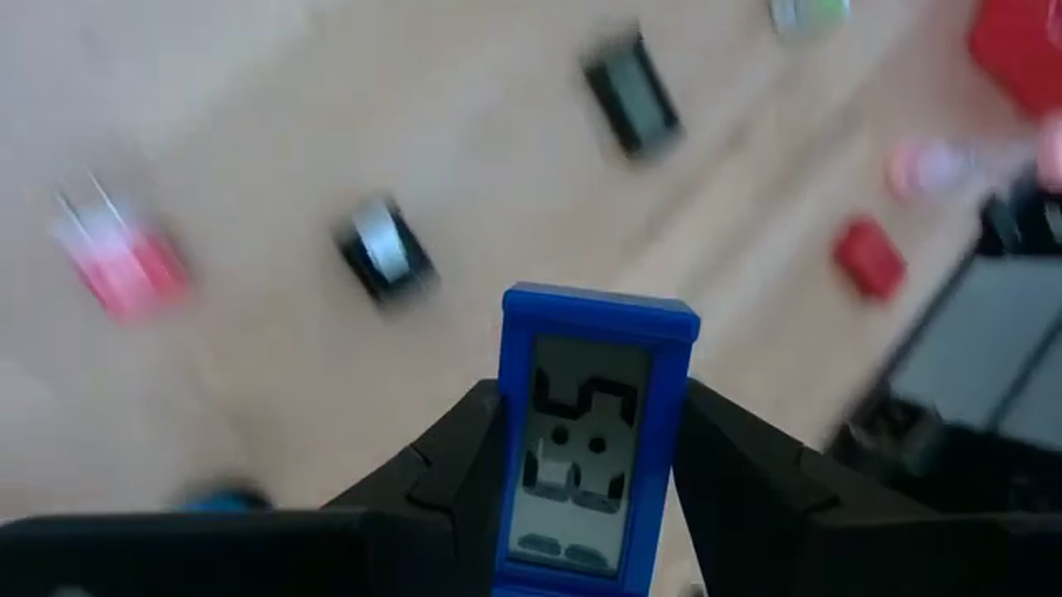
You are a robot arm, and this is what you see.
Q1. Moving the blue clock horizontally to reach the red block at pixel (868, 257): right or left?
A1. right

Q2. For grasp planning: is the width of the red block at pixel (868, 257) less than 86 mm? Write 1 for yes and 0 for no.
A2. 1

Q3. hey, quick one: if someone slid the blue clock over to the red block at pixel (868, 257), would it be getting closer to the camera or farther from it?
A3. farther

